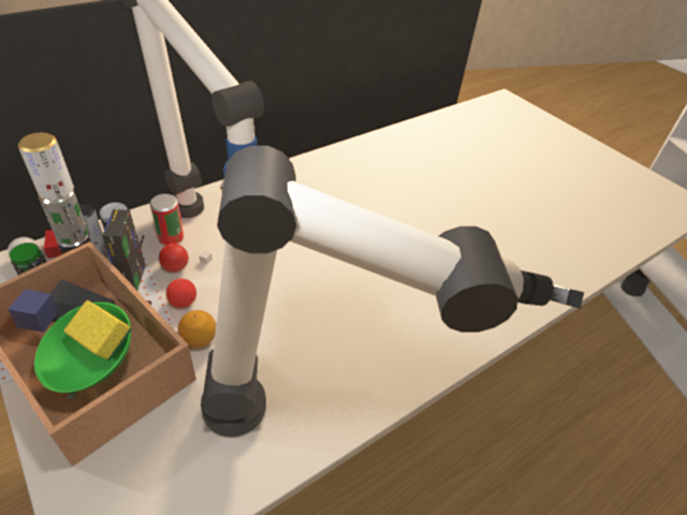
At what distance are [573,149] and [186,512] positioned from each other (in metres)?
1.62

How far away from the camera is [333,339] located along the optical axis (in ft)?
3.75

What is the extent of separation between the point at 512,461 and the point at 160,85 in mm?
1520

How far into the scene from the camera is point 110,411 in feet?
2.94

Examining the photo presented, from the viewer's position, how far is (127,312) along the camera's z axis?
1.15 m

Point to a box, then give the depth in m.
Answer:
(125, 246), 1.104 m

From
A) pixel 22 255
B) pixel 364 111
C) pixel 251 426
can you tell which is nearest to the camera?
pixel 251 426

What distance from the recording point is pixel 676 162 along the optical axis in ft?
6.36

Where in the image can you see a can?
(46,165)

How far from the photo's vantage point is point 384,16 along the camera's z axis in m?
1.80

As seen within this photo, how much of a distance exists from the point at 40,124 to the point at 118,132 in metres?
0.20

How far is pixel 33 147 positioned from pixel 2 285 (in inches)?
11.58

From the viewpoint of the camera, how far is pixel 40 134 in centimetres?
98.8

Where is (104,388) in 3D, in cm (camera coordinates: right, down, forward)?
(-47.3, 26.0, 101.1)

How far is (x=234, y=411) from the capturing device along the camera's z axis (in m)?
0.92

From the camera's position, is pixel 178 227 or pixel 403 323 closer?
pixel 403 323

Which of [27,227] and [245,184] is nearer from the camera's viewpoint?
[245,184]

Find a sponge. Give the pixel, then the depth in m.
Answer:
[98,330], 0.938 m

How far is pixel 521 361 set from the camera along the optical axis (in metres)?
1.97

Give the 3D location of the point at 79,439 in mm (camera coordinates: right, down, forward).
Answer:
(-454, 313, 878)
